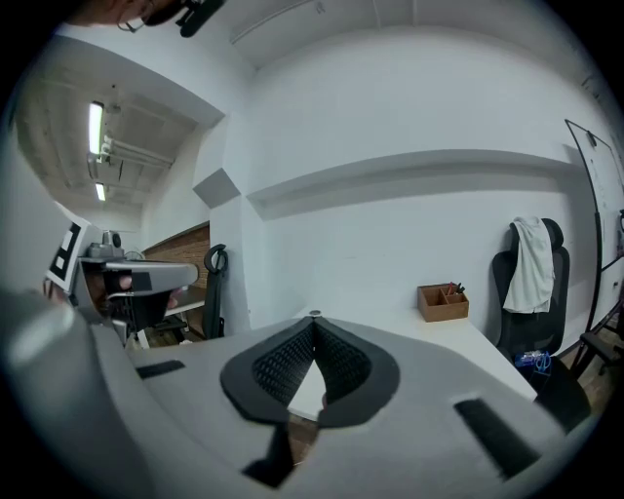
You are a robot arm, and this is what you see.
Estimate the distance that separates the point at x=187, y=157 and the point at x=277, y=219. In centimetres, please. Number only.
180.9
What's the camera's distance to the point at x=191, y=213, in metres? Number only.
1.244
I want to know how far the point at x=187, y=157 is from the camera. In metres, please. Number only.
1.422
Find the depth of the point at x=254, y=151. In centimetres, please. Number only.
83.4
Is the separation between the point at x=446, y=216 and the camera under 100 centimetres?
yes
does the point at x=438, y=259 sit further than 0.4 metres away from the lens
yes
